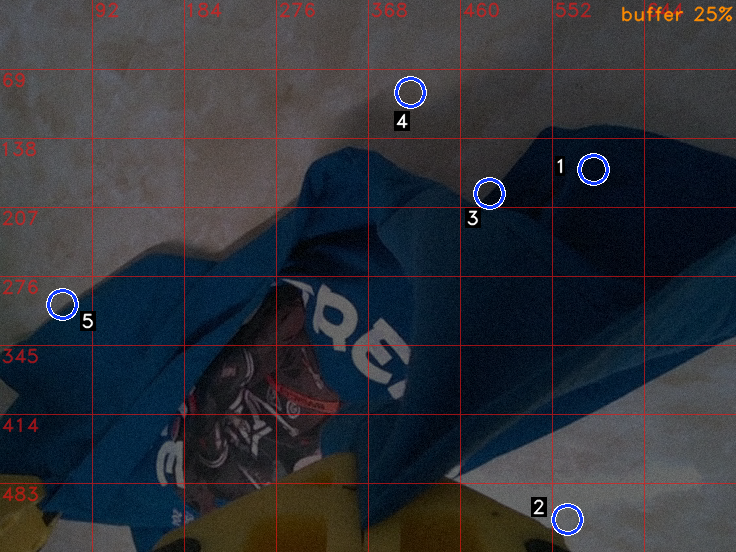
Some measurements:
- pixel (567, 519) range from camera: 10.5 inches.
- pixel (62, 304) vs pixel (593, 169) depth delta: 7.4 inches.
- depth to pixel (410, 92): 11.0 inches.
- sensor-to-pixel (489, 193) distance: 10.4 inches.
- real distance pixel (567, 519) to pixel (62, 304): 16.0 inches.
